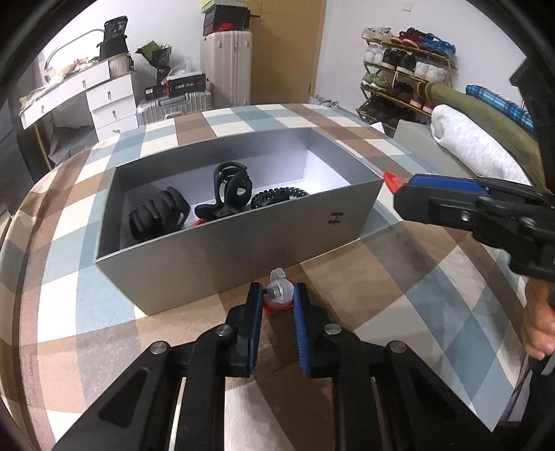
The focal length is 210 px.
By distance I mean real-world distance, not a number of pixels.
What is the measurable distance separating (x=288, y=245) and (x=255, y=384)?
89 mm

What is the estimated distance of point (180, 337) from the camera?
0.379ft

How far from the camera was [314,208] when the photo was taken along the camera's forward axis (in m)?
0.12

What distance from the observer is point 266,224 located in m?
0.11

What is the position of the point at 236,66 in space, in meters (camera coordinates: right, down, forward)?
(-0.280, -1.163, 1.091)

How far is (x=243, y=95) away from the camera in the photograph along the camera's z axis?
1.29m

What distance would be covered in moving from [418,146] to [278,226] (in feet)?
1.31

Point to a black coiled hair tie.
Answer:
(278,196)

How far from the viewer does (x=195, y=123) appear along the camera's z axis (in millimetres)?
354

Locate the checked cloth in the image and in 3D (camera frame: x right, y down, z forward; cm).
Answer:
[434,277], at (14.7, 3.8, 15.9)

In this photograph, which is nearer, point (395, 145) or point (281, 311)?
point (281, 311)

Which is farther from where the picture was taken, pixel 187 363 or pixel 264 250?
pixel 264 250

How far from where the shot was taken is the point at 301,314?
0.09 meters

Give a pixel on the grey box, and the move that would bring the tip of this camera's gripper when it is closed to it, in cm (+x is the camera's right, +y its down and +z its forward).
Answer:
(215, 249), offset (-3.1, -2.8, -2.4)

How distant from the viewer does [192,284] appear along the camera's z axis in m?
0.12

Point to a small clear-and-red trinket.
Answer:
(278, 295)

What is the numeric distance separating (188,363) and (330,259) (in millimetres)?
130

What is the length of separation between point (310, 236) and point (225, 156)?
0.332 feet

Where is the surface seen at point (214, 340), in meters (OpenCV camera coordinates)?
(-0.024, 0.039, 0.072)

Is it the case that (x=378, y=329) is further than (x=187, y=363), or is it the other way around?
(x=378, y=329)

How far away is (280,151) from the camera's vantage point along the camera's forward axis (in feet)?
0.64
